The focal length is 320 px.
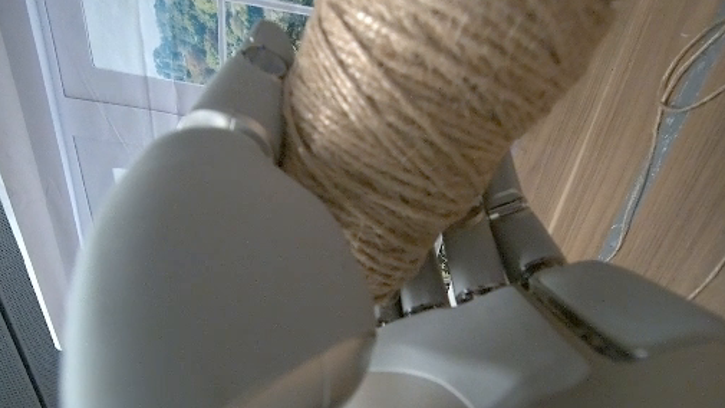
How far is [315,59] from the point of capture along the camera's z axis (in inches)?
2.96

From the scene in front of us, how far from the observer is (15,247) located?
1122mm

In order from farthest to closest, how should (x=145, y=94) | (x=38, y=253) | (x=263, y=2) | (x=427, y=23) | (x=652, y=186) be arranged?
(x=38, y=253) → (x=145, y=94) → (x=263, y=2) → (x=652, y=186) → (x=427, y=23)

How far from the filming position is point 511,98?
6.9 cm

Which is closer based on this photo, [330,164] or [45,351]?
[330,164]

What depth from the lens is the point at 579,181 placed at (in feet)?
1.168

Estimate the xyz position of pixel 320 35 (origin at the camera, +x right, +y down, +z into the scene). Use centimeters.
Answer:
(-0.9, -3.4, 7.4)

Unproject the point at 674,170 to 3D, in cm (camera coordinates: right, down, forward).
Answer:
(24.0, -2.3, 24.4)

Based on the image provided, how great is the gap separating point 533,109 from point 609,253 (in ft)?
0.970

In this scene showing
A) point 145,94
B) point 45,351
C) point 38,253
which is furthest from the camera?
point 45,351

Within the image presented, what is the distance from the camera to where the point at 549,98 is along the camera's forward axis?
0.239 ft

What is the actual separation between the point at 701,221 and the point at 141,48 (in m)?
0.676

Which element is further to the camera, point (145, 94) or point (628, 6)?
point (145, 94)

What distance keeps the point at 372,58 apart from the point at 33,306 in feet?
5.698

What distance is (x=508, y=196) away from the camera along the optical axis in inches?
4.20

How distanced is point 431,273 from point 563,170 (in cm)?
36.6

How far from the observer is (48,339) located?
1275 mm

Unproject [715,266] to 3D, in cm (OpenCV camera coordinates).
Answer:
(22.9, 3.8, 20.1)

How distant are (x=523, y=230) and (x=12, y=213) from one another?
0.863 meters

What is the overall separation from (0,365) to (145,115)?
130.8 cm

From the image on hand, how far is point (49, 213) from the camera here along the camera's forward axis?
608 millimetres

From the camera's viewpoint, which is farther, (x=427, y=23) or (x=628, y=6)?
(x=628, y=6)

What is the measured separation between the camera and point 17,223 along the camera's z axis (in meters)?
0.611
